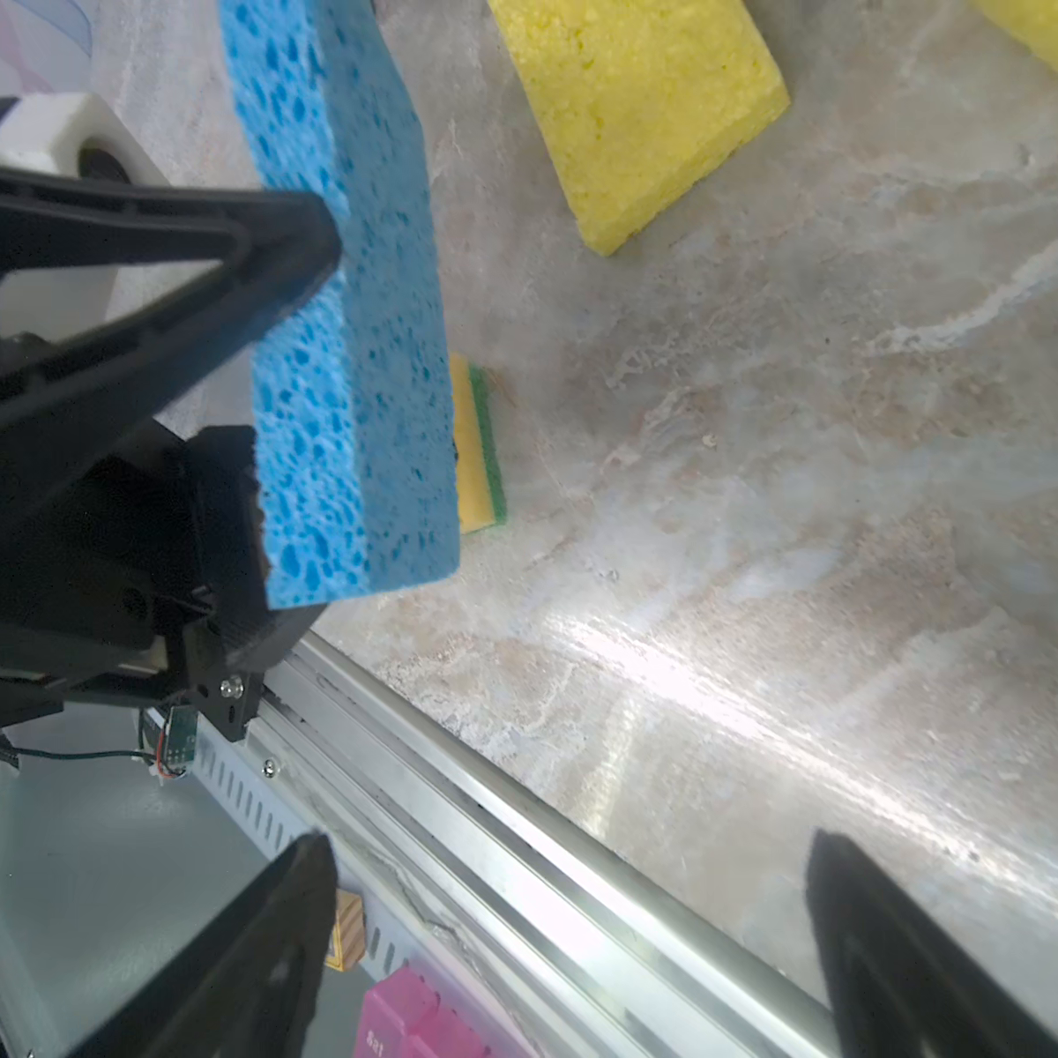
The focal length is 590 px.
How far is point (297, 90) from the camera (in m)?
0.098
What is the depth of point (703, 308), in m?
0.212
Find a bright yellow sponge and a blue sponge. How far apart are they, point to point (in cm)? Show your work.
Bright yellow sponge: pixel (653, 85), depth ≈ 20.3 cm
Blue sponge: pixel (353, 365), depth ≈ 10.0 cm
Offset across the image ≈ 13.2 cm
Depth offset = 20.3 - 10.0 = 10.3 cm
Distance = √(offset across the image² + depth offset²) = √(13.2² + 10.3²) = 16.7 cm
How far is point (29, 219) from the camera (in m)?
0.094
